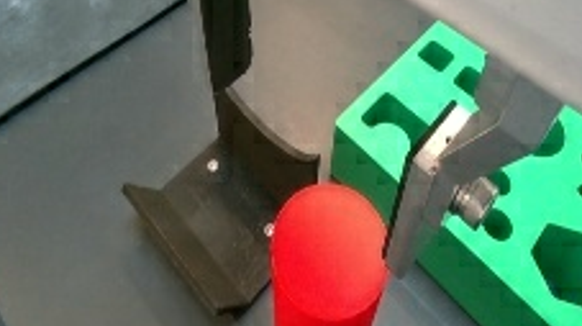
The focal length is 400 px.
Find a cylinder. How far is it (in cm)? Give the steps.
Pixel: (324, 309)
Edge pixels: (275, 311), (375, 311)
Apparent span = 375 - 275 = 100 px
Real span ≈ 4.2 cm
Depth = focal length * real span / apparent span = 400 * 4.2 / 100 = 16.8 cm
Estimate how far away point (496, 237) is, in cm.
30.8
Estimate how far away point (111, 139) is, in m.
0.392
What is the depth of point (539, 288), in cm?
26.9
